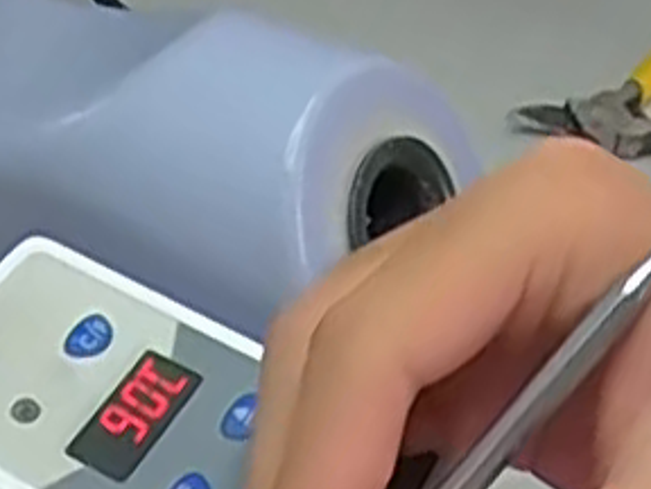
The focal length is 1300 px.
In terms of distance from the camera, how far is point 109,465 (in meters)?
0.249

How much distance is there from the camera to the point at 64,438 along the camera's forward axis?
25.1 cm

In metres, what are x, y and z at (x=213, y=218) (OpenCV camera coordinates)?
(-0.025, -0.006, 0.288)

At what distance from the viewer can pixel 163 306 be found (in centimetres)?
27.7

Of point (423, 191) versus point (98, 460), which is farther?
point (423, 191)

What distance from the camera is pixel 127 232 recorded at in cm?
30.0

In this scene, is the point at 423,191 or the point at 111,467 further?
the point at 423,191

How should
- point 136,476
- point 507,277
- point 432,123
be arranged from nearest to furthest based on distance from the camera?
point 507,277 < point 136,476 < point 432,123

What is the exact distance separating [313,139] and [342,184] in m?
0.013

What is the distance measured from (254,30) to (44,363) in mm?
93

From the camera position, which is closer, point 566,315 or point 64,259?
point 566,315

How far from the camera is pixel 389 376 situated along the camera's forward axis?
18.8 centimetres

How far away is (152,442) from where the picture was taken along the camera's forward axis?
0.836ft

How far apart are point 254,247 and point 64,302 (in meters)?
0.043

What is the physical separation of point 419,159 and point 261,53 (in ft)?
0.149

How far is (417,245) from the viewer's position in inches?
7.78

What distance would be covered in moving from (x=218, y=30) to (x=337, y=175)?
4.8 centimetres

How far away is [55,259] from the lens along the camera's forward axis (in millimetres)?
283

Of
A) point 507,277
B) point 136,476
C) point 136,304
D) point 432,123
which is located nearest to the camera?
point 507,277

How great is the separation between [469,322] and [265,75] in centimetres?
11.7

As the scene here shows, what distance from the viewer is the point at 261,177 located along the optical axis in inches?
11.18

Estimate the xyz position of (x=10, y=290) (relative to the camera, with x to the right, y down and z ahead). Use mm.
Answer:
(-68, 10, 276)

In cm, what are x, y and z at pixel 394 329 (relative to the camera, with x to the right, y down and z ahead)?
(1.0, 1.2, 19.1)
